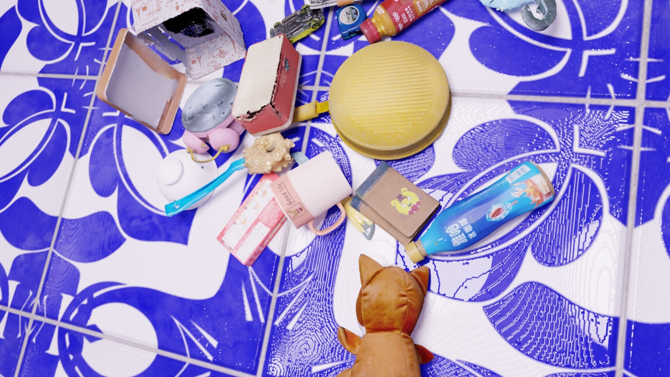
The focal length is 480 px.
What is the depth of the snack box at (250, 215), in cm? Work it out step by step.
Edge pixels: (279, 177), (225, 248)
Physical size ≈ 15.1 cm
Size in the image = √((279 - 225)² + (248 - 177)²) = 89 px
Depth = focal length · physical size / size in the image = 480 · 15.1 / 89 = 81.4 cm
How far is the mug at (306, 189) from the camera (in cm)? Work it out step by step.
Edge pixels: (281, 208), (342, 170)
Physical size ≈ 11.2 cm
Size in the image = √((342 - 281)² + (208 - 170)²) = 72 px
Depth = focal length · physical size / size in the image = 480 · 11.2 / 72 = 74.7 cm
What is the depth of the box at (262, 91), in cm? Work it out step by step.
Edge pixels: (276, 36), (259, 135)
Physical size ≈ 17.0 cm
Size in the image = √((276 - 259)² + (135 - 36)²) = 100 px
Depth = focal length · physical size / size in the image = 480 · 17.0 / 100 = 81.6 cm
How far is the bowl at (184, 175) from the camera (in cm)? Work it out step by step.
Edge pixels: (157, 173), (212, 193)
Physical size ≈ 10.6 cm
Size in the image = √((212 - 157)² + (193 - 173)²) = 59 px
Depth = focal length · physical size / size in the image = 480 · 10.6 / 59 = 86.2 cm
